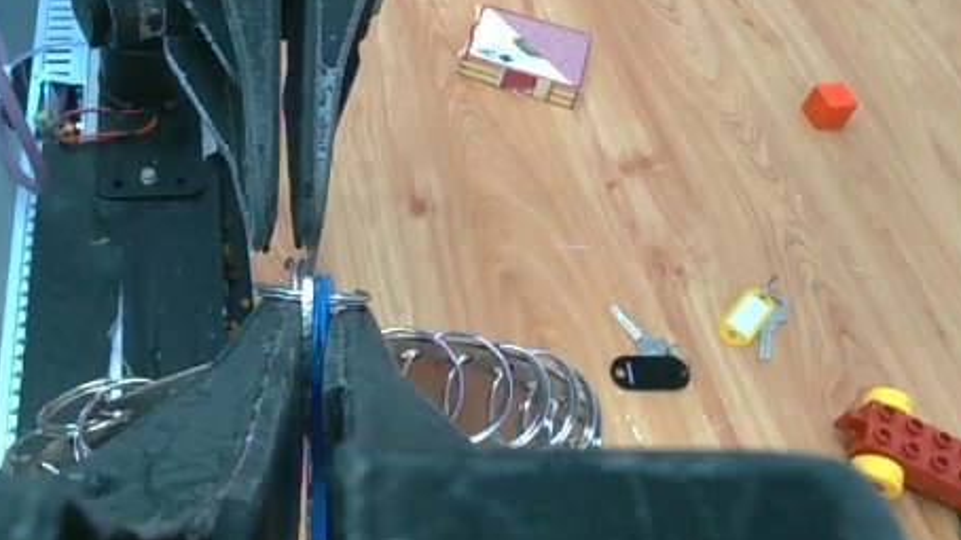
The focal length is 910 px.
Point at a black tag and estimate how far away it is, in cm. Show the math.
Location: (642, 371)
Edge pixels: (612, 375), (688, 371)
Span in pixels = √((688 - 612)² + (375 - 371)²) = 76 px
Physical span ≈ 4.7 cm
Distance = focal length × physical span / span in pixels = 910 × 4.7 / 76 = 56.3 cm
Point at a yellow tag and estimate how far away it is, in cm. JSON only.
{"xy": [748, 316], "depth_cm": 57.6}
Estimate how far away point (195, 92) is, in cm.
25.2
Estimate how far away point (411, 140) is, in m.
0.65
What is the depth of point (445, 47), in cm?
70.7
